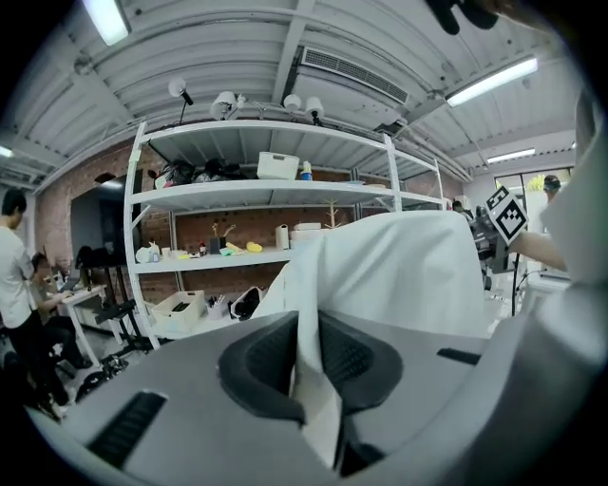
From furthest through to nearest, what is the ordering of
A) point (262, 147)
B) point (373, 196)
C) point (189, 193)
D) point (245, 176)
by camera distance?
point (373, 196), point (262, 147), point (245, 176), point (189, 193)

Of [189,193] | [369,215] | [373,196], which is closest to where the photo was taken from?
[189,193]

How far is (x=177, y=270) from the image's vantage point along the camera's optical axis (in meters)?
0.624

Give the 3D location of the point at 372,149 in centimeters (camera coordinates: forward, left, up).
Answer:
(107.5, -61.4, 83.7)

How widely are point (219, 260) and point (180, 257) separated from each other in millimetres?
303

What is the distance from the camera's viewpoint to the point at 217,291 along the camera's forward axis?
1.257m

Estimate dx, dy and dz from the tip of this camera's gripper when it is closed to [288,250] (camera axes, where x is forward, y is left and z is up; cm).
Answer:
(74.1, 10.2, 0.9)

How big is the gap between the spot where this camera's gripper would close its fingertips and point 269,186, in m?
0.778

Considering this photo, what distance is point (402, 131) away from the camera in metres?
1.472

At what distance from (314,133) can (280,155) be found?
31.9 centimetres

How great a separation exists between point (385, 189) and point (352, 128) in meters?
1.150

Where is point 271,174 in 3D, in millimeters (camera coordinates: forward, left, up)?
(776, 191, 401)

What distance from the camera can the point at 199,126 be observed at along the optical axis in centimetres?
60.7

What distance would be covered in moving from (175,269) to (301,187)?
858 mm

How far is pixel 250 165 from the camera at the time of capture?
4.094 ft

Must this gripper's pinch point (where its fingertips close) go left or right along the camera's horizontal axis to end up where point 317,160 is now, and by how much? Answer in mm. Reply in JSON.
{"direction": "right", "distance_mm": 130}

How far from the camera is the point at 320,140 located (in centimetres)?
97.3

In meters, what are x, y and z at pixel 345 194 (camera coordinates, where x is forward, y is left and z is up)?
(1.019, -0.309, 0.366)

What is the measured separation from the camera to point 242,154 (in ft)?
3.459

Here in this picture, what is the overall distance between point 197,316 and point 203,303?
0.154m

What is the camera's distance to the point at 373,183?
67.42 inches

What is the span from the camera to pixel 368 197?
1189mm

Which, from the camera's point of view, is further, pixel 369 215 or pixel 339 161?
pixel 369 215

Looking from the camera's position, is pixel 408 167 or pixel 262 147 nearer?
pixel 262 147

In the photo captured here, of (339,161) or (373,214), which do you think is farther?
(373,214)

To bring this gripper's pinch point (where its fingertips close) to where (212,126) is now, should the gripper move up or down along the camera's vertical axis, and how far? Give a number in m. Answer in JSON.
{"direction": "up", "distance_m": 0.755}

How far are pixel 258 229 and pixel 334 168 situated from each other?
1.083m
